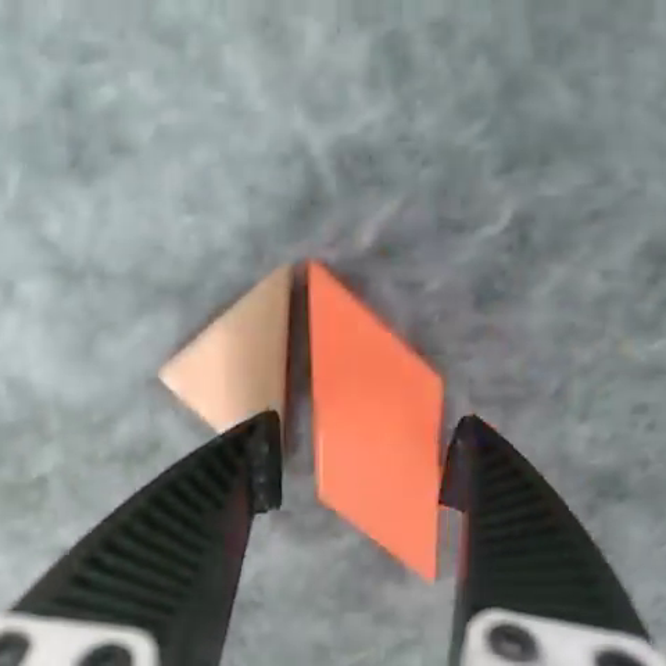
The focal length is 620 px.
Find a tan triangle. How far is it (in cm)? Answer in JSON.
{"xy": [232, 362], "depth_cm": 12.3}
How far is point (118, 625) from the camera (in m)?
0.077
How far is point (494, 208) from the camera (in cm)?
11.8
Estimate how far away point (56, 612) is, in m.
0.077
